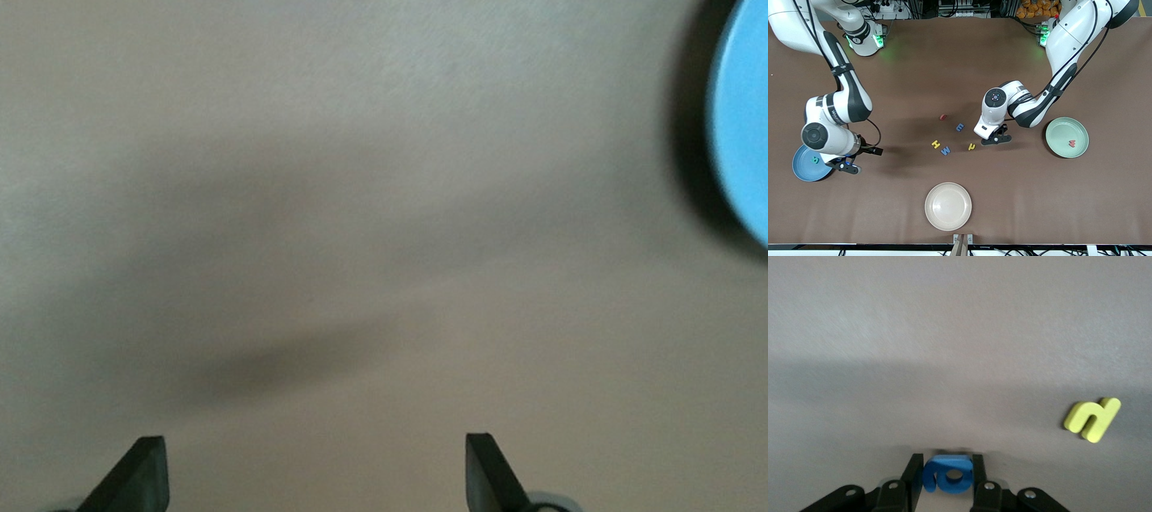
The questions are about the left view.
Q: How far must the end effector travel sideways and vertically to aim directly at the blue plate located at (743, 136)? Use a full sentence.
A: Lining the jaws up with the blue plate located at (743, 136) requires a translation of 215 mm right and 110 mm up.
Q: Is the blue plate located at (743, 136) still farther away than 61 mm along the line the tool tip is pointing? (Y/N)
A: Y
